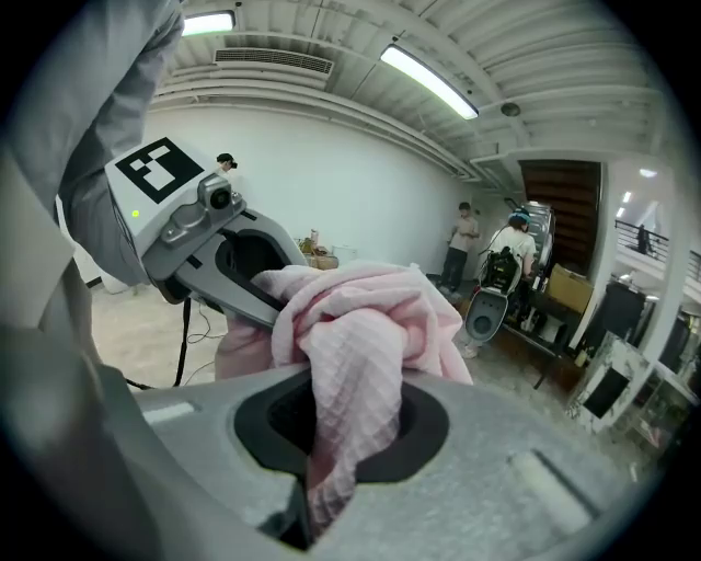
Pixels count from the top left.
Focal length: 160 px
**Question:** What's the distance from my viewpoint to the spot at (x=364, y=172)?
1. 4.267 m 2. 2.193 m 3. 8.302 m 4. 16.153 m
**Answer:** 2.

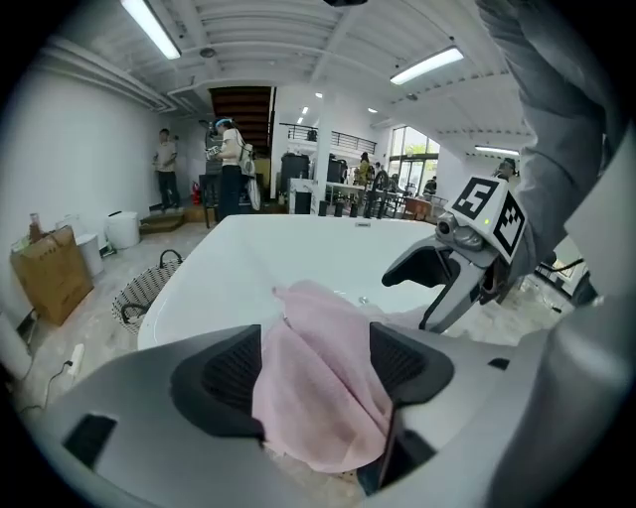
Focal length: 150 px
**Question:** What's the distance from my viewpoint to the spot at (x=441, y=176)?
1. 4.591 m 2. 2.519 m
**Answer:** 1.

